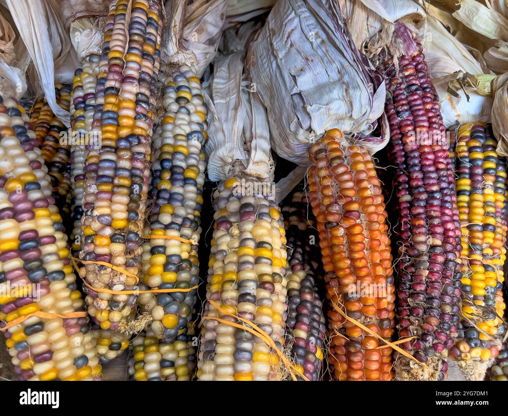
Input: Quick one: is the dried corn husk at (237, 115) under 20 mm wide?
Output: No.
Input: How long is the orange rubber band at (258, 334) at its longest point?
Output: Approximately 63 mm.
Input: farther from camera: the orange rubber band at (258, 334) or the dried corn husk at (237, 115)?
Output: The dried corn husk, it's more distant.
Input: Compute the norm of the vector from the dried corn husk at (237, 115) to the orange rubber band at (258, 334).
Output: Approximately 138 mm.
